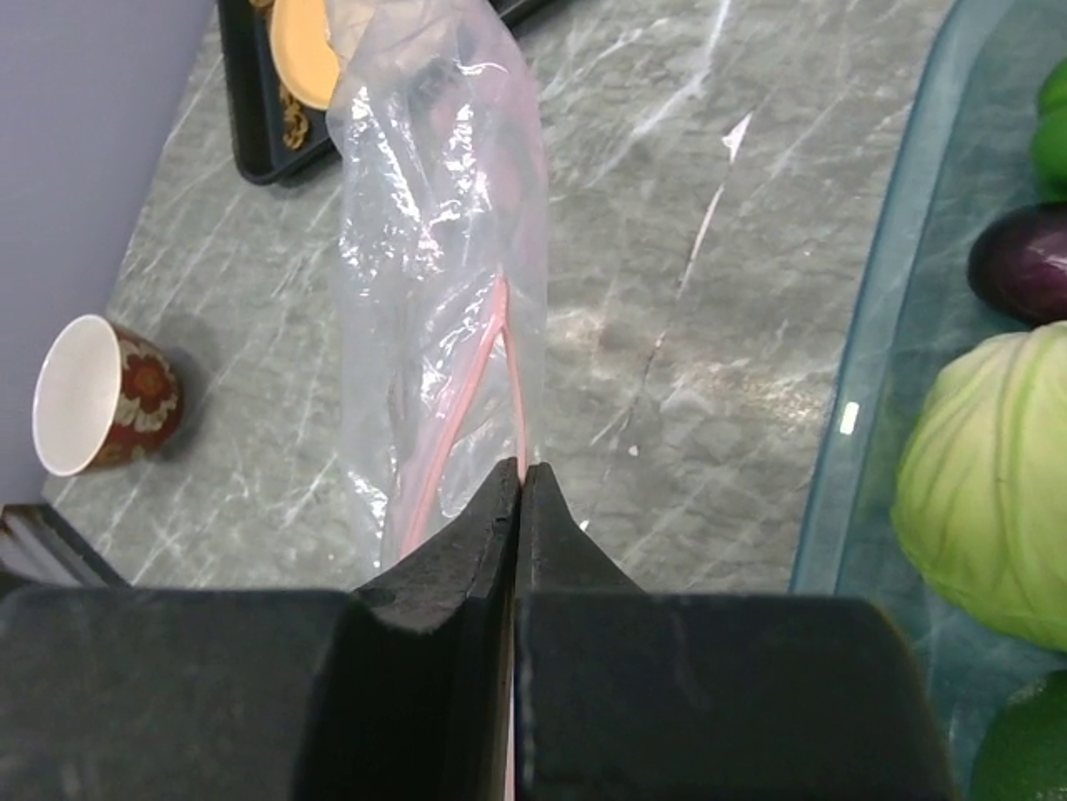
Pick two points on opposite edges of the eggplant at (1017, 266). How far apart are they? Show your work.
Actual size ~ 3.8 cm
Edges: (1017, 209), (1017, 317)
Apparent size = 317 - 209 = 108 px
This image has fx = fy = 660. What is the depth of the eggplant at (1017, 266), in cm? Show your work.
Depth = focal length * actual size / apparent size = 660 * 3.8 / 108 = 23.2 cm
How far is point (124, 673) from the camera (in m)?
0.032
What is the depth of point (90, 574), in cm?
53.1
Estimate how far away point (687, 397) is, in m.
0.313
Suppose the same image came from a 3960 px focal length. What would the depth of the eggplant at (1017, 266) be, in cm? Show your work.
Depth = focal length * actual size / apparent size = 3960 * 3.8 / 108 = 139.3 cm
